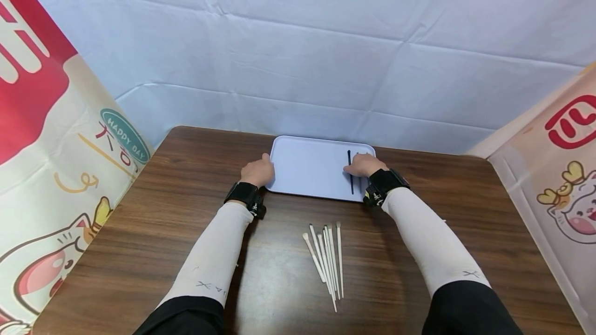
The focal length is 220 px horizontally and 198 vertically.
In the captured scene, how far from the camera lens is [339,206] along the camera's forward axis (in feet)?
1.89

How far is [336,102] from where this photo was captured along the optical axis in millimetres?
574

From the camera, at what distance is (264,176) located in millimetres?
542

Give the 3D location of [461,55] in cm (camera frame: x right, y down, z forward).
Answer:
(31.6, -23.3, 41.8)

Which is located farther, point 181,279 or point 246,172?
point 246,172

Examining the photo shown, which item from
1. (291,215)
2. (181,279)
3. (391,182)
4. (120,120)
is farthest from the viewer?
(120,120)

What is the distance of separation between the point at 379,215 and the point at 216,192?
1.385 feet

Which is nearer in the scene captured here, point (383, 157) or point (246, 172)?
point (246, 172)

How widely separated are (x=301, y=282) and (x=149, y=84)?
2.132 ft

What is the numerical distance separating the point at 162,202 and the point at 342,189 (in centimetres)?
46.4

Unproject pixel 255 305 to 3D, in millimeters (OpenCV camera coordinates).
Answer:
(-72, 298, 430)

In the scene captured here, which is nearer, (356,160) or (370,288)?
(370,288)

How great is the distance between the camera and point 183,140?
2.310 feet

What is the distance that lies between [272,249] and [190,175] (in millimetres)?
324

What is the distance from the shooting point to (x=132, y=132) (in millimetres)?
705

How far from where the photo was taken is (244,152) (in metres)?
0.68

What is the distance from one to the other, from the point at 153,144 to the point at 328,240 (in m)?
0.64

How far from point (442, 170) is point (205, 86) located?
706mm

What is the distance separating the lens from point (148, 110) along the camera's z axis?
662 millimetres

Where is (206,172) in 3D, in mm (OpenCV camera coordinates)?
(-244, 16, 629)

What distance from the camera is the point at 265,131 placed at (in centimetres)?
71.7

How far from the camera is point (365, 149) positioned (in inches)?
26.83

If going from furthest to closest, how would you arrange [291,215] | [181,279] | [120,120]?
[120,120] > [291,215] > [181,279]
